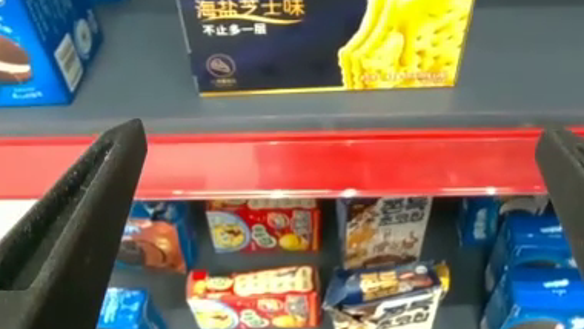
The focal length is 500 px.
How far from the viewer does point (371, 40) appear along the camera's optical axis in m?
0.283

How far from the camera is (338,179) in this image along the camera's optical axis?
0.969 feet

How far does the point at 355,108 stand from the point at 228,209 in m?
0.374

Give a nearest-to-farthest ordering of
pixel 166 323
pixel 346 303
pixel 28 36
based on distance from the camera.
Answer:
pixel 28 36 < pixel 346 303 < pixel 166 323

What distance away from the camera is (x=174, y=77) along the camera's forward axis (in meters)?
0.322

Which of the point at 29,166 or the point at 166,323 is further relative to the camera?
the point at 166,323

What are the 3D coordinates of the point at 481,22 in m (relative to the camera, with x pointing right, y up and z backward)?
(0.136, 0.102, -0.358)

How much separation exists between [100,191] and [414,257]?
598 millimetres

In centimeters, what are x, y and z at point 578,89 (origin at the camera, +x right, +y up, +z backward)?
(17.6, 4.6, -30.5)

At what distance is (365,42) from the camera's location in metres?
0.283

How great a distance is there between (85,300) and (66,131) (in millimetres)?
229

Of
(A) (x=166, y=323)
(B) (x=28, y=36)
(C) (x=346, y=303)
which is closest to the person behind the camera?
(B) (x=28, y=36)

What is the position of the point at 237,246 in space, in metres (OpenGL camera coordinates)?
(-0.074, -0.112, -0.685)

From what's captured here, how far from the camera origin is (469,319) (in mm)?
611

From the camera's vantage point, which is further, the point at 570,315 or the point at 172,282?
the point at 172,282

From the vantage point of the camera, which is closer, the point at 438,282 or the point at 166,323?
the point at 438,282

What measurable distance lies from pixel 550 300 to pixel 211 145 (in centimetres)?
40.2

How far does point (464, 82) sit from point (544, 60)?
61mm

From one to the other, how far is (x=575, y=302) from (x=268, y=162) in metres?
0.391

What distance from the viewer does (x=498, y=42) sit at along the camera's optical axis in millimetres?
341

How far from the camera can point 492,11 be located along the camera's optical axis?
36.7cm

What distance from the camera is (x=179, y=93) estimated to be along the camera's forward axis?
311mm

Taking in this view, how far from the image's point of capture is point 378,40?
28.3cm
